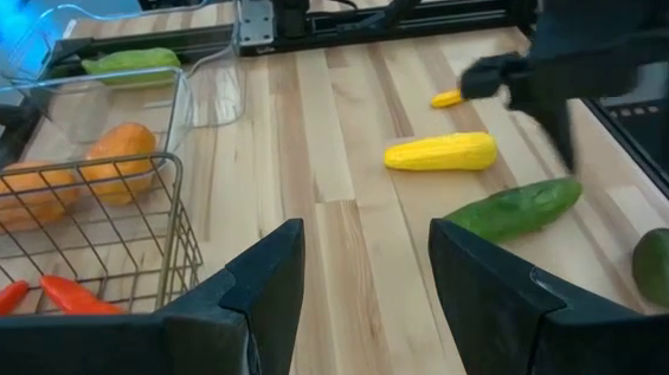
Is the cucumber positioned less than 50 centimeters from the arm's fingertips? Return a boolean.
True

